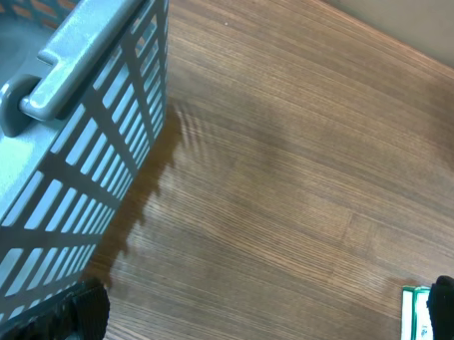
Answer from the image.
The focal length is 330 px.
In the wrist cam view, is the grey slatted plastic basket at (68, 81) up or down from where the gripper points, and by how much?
5.5 centimeters up
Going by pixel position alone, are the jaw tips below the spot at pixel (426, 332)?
no
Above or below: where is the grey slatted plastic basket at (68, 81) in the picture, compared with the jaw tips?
above
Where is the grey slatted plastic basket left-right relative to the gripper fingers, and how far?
6.7 centimeters left
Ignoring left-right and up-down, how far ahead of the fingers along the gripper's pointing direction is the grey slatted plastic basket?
~4.0 centimeters
